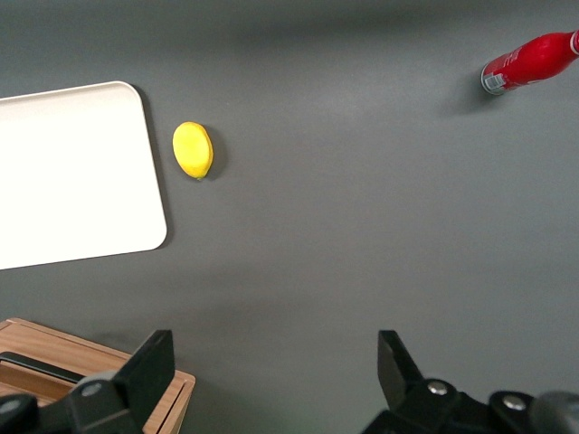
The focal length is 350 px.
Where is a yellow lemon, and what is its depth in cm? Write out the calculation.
Pixel: (192, 144)
Opposite edges: (184, 123), (202, 177)
Size in the image = sqrt((202 - 184)**2 + (177 - 123)**2) = 57 px
True size ~ 8.4 cm
Depth = focal length * true size / size in the image = 350 * 8.4 / 57 = 51.6 cm
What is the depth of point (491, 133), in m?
0.551
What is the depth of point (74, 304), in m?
0.598
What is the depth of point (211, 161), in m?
0.539
